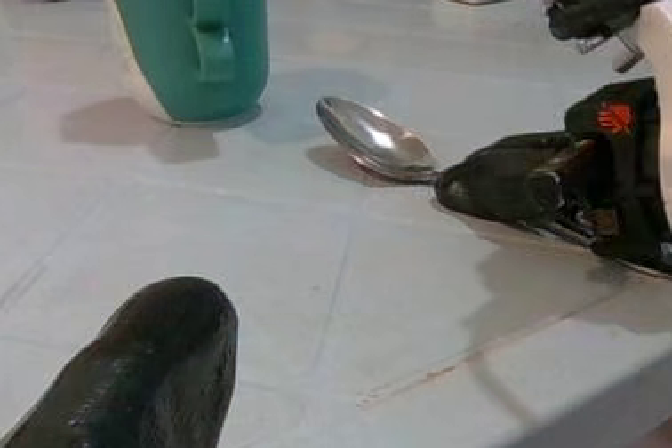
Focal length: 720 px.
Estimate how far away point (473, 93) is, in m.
0.451
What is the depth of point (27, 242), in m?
0.273
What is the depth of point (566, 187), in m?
0.258
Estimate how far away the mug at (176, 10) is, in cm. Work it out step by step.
Actual size ≈ 7.5 cm
Opposite edges: (111, 15), (265, 5)
Apparent size = √((265 − 111)² + (15 − 5)²) = 154 px
Depth = focal length × actual size / apparent size = 720 × 7.5 / 154 = 35.1 cm
